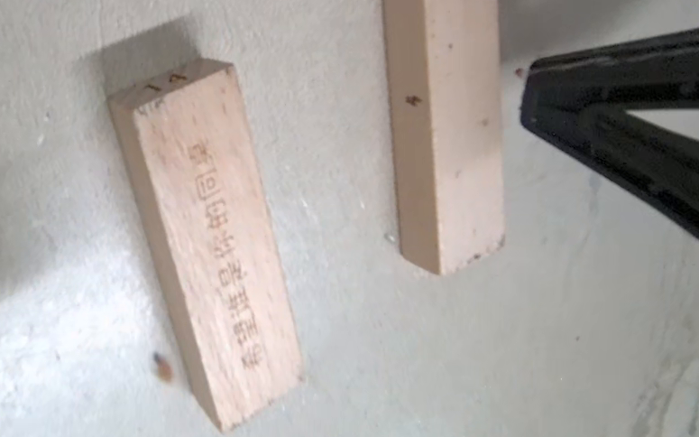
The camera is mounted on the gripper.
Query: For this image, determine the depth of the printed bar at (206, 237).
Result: 12.8 cm
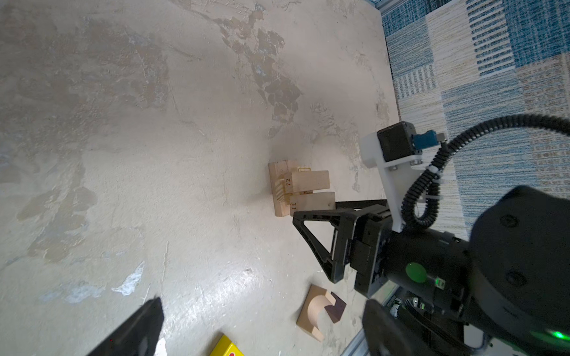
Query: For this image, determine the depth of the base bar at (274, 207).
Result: 32.6 cm
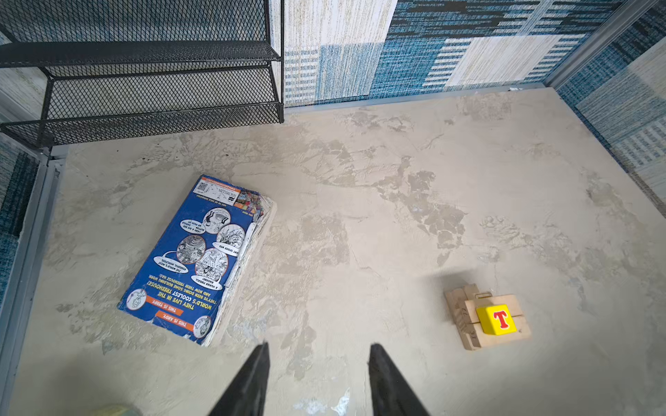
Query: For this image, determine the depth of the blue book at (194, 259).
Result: 31.2 cm
